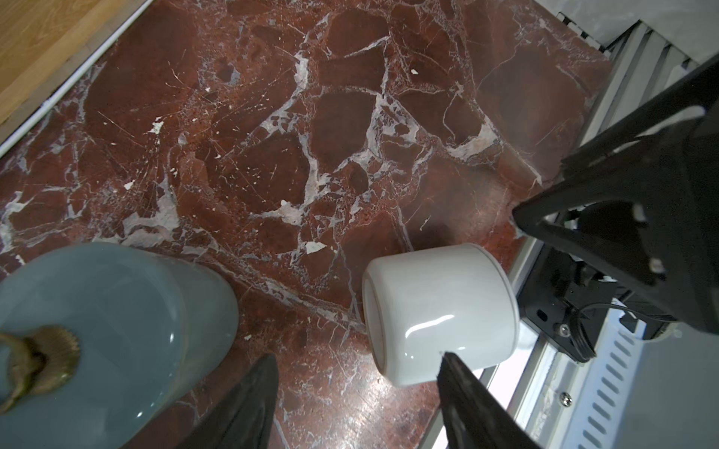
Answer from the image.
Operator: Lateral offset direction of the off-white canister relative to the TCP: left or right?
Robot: right
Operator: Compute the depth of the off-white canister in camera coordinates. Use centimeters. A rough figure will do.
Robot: approx. 14 centimetres
